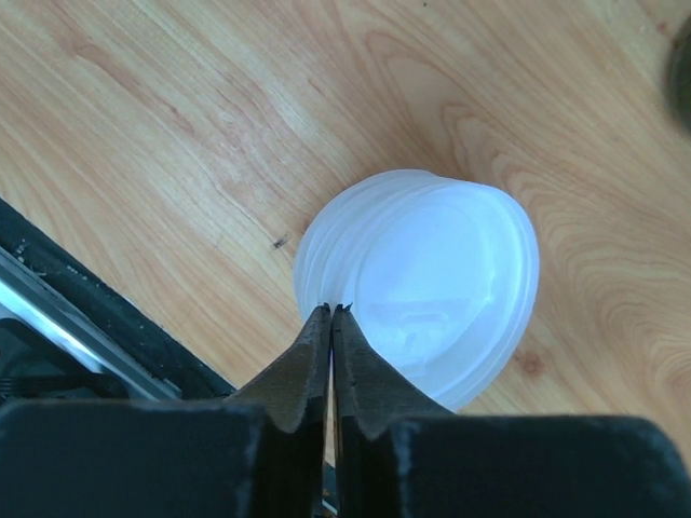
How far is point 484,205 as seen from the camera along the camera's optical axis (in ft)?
0.533

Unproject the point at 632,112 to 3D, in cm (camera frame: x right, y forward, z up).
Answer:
(12.3, 20.2, 6.3)

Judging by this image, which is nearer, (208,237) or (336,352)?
(336,352)

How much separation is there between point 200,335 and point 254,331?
27 millimetres

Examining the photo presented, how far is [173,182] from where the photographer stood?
20.7cm

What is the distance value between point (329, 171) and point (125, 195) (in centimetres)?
9.3

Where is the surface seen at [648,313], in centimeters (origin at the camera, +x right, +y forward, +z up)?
(14.8, 23.0, -2.7)

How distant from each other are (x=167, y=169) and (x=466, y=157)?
13.2cm

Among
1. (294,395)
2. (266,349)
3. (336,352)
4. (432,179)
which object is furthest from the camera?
(266,349)

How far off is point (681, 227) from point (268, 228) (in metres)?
0.191

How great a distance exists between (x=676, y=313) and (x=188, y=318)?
0.784ft

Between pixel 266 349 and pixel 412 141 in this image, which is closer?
pixel 412 141

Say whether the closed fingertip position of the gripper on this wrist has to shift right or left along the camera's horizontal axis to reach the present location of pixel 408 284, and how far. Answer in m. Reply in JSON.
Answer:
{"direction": "right", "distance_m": 0.027}

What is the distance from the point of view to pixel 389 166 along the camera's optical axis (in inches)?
8.16

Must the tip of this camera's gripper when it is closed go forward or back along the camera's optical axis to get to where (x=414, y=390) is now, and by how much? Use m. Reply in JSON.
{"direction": "back", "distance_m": 0.063}

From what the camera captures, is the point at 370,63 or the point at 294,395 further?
the point at 370,63

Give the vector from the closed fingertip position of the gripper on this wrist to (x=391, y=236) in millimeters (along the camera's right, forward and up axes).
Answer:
(20, 5, 26)

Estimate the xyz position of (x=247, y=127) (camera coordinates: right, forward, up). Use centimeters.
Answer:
(-4.2, 20.1, 5.7)

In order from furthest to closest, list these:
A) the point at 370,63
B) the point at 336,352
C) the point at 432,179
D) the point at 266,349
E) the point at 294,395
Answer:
1. the point at 266,349
2. the point at 370,63
3. the point at 432,179
4. the point at 336,352
5. the point at 294,395

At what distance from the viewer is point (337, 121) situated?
0.201 m

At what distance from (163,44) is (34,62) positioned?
0.183 feet

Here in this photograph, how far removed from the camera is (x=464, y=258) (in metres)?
0.172

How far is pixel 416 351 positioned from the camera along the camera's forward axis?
0.590ft

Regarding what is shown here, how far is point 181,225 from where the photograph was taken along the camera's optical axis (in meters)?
0.213

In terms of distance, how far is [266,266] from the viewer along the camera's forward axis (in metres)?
0.219

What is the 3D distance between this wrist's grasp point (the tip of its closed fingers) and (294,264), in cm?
6.8

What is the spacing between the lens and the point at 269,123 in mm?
201
